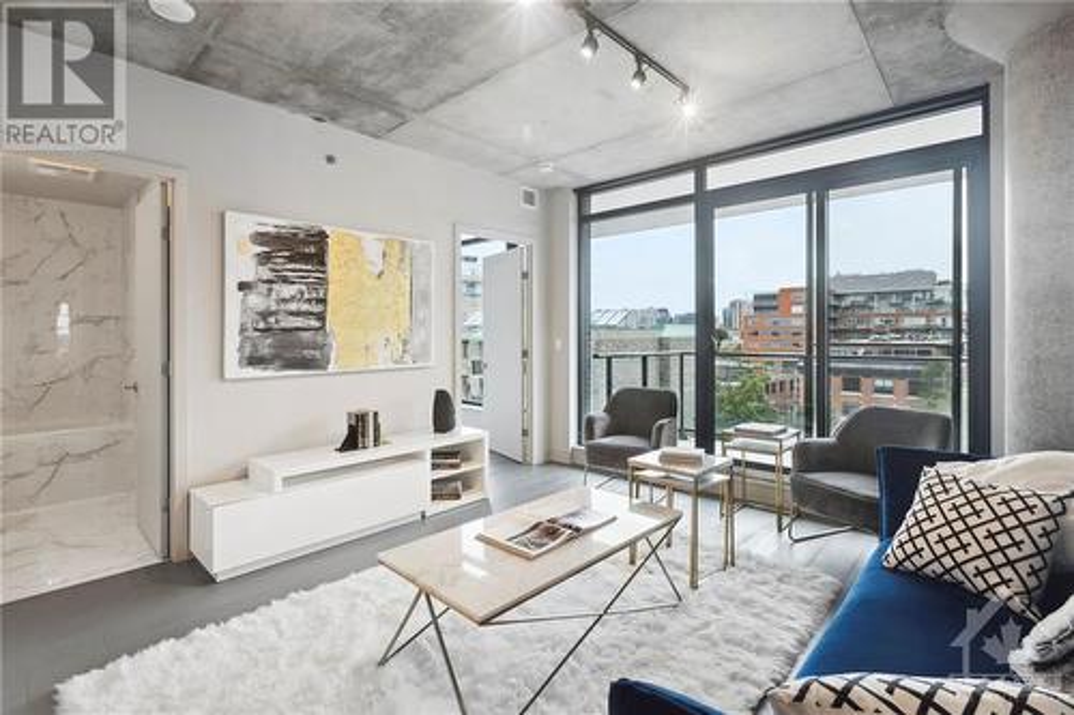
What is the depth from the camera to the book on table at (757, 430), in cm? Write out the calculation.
Edge pixels: (733, 429), (787, 431)
Actual size across the line of sight ≈ 37.3 cm
Apparent size = √((787 − 733)² + (431 − 429)²) = 54 px
Focal length ≈ 530 px
Distance = focal length × actual size ÷ apparent size = 530 × 37.3 ÷ 54 = 366.1 cm
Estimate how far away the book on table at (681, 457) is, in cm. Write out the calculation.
Edge pixels: (659, 455), (704, 457)
Actual size across the line of sight ≈ 25.2 cm
Apparent size = √((704 − 659)² + (457 − 455)²) = 45 px
Distance = focal length × actual size ÷ apparent size = 530 × 25.2 ÷ 45 = 296.8 cm
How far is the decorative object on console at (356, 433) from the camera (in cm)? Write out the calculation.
Edge pixels: (340, 442), (381, 442)
Actual size across the line of sight ≈ 27.1 cm
Apparent size = 381 − 340 = 41 px
Distance = focal length × actual size ÷ apparent size = 530 × 27.1 ÷ 41 = 350.3 cm
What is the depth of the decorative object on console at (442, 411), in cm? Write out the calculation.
Edge pixels: (443, 388), (444, 433)
Actual size across the line of sight ≈ 34.4 cm
Apparent size = √((444 − 443)² + (433 − 388)²) = 45 px
Distance = focal length × actual size ÷ apparent size = 530 × 34.4 ÷ 45 = 405.2 cm
